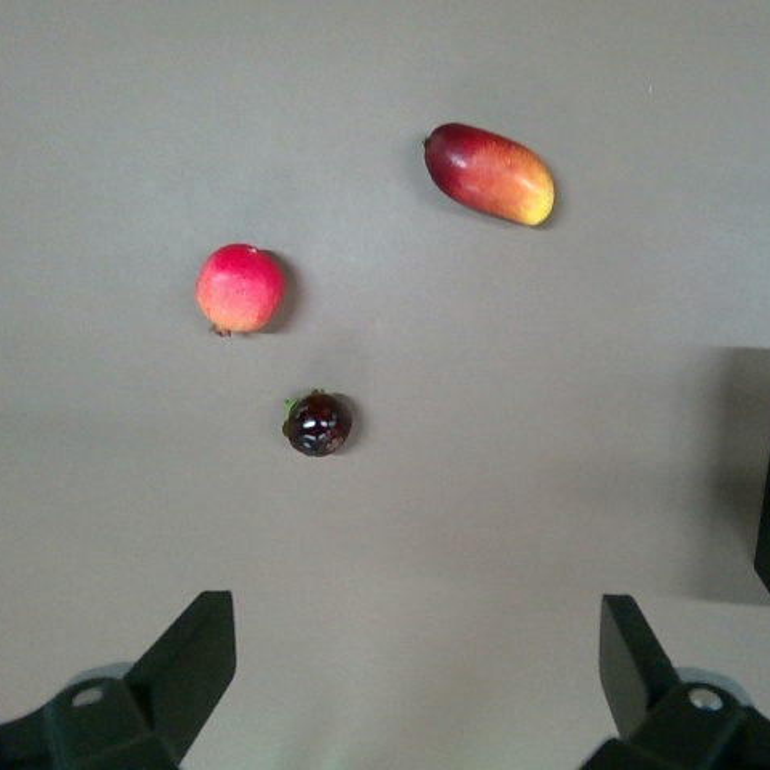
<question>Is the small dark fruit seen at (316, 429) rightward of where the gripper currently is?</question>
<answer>No.</answer>
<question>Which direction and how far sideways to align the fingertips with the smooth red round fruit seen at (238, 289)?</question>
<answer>18.0 cm left.</answer>
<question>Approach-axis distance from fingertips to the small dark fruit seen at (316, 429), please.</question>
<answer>That'd be 40.7 cm.</answer>
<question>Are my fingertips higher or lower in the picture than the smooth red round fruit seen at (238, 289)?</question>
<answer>The fingertips are lower in the picture.</answer>
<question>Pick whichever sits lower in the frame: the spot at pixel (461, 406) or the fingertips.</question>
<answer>The fingertips are lower in the frame.</answer>
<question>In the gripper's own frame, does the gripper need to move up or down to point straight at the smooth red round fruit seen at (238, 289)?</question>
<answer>Shift up.</answer>
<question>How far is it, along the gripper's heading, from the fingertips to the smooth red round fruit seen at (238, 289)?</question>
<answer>38.7 cm ahead.</answer>
